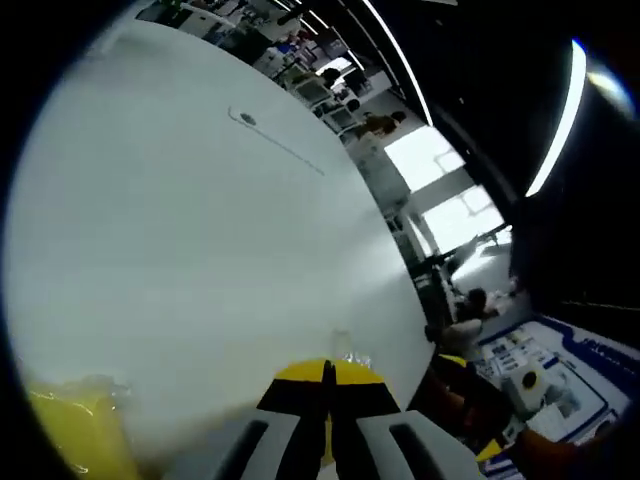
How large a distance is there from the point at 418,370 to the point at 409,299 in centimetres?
23.7

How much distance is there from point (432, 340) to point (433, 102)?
4.98 meters

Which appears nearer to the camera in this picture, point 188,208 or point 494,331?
point 188,208

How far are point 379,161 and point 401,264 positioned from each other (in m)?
0.61

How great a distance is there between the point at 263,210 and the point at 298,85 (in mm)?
2403

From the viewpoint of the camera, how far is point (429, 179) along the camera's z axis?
4.28 meters

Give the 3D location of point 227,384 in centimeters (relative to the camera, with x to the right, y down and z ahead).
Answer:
(-7.7, 9.0, 12.4)

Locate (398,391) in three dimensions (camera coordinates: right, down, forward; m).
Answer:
(0.121, 0.232, 0.318)

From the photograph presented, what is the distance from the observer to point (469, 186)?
3788 mm

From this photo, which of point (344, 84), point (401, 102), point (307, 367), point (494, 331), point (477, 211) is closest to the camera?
point (307, 367)

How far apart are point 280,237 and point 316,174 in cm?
26.8

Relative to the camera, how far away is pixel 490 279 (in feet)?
11.16

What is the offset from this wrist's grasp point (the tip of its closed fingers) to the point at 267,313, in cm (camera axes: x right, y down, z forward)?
(-5.7, -0.3, 6.5)

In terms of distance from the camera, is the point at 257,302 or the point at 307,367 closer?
the point at 307,367

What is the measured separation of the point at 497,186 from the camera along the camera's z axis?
9.722ft

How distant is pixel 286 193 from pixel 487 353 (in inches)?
150.24

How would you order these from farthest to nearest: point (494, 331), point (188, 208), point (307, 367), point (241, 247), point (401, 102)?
point (401, 102) > point (494, 331) > point (241, 247) > point (188, 208) > point (307, 367)

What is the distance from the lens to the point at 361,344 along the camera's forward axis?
0.968ft

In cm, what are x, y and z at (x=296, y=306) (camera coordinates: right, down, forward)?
(-3.8, 4.8, 22.6)

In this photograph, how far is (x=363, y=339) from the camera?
12.02 inches

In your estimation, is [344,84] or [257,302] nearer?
[257,302]

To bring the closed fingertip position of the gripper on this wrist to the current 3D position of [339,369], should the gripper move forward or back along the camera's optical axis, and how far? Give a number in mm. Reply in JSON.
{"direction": "back", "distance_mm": 27}

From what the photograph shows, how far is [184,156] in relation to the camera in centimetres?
17.1

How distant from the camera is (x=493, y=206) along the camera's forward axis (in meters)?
3.48

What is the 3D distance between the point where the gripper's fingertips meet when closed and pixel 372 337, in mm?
230

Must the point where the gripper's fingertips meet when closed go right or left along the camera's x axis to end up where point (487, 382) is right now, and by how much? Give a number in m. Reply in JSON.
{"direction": "right", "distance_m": 0.221}

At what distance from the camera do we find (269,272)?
8.48 inches
